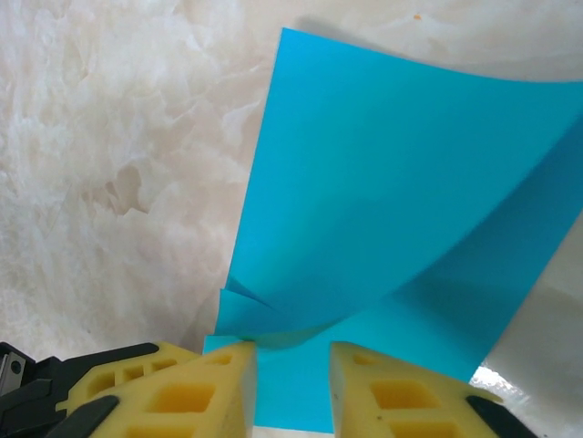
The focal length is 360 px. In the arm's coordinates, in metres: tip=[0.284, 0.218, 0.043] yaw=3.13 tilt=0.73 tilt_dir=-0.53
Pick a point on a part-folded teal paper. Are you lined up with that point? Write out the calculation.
Part-folded teal paper: pixel (414, 198)
Where the gripper would land if lowered vertically: (357, 317)
Gap right in the image ≈ 0.019 m
Gap up in the image ≈ 0.041 m
Image right, in the arm's axes = (cos(yaw), sin(yaw)) = (cos(3.13), sin(3.13)) = (-1.000, 0.012)
Image up, in the arm's axes = (-sin(yaw), cos(yaw)) = (-0.012, -1.000)
Move = gap right × image right + gap up × image up = 0.019 × (-1.000, 0.012) + 0.041 × (-0.012, -1.000) = (-0.019, -0.041) m
Target = tip + move = (0.284, 0.218) + (-0.019, -0.041) = (0.265, 0.177) m
Distance to move = √((-0.019)² + (-0.041)²) = 0.045 m
Lined up (within 0.02 m)? 0.045 ≥ 0.02, so no
